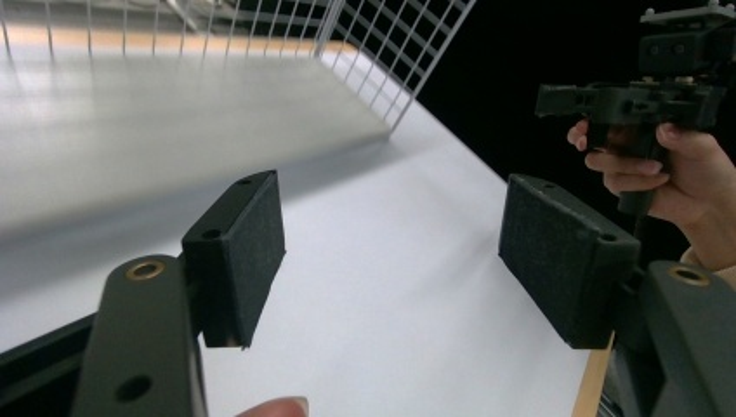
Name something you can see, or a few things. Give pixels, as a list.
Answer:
- wire rack (382,52)

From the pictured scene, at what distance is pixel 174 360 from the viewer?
0.166ft

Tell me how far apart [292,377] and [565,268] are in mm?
190

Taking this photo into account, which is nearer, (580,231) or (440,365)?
(580,231)

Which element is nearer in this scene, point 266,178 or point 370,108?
point 266,178

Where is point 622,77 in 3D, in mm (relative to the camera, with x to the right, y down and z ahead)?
(377, -195, 554)

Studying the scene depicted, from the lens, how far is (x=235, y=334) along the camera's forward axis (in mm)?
78

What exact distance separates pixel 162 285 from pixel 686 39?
384 millimetres

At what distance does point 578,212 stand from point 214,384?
201 millimetres

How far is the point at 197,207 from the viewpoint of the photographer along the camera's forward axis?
274 mm

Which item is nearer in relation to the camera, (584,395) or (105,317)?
(105,317)

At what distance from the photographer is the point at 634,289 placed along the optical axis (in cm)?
7.3

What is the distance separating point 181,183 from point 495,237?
13.06 inches

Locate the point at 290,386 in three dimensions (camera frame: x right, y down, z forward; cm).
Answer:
(-4.5, 10.4, 22.0)

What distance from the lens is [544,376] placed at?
32.2 cm

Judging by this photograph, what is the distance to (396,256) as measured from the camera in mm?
338

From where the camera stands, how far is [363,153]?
42.6cm

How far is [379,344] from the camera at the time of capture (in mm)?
267
